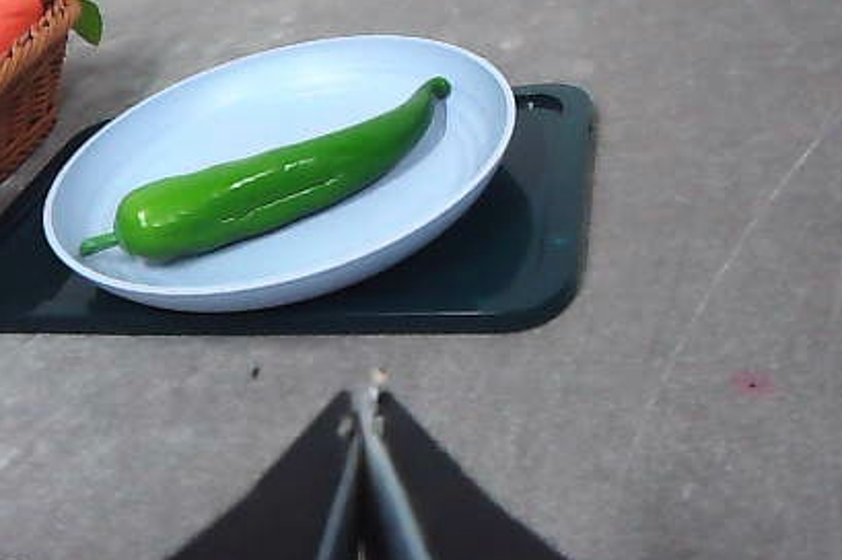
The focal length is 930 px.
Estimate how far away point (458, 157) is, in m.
0.39
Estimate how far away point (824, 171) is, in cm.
33.9
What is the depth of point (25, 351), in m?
0.36
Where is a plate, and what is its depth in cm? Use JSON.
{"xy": [293, 93], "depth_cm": 45.8}
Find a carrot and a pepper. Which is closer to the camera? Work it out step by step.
Carrot: at (1, 7), depth ≈ 47.6 cm
Pepper: at (206, 208), depth ≈ 35.9 cm
Comparison: 35.9 < 47.6
Closer: pepper
